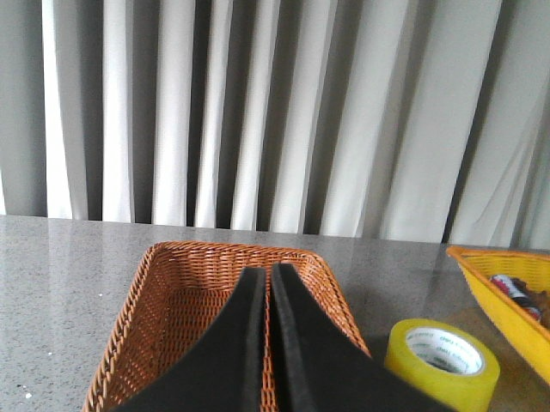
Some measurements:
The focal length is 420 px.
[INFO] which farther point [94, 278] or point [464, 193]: Point [464, 193].
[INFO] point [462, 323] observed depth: 597 millimeters.
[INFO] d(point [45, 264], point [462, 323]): 599 millimeters.
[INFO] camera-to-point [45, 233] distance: 704 millimeters.
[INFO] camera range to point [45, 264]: 611 millimeters.
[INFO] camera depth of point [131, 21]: 694 millimeters.
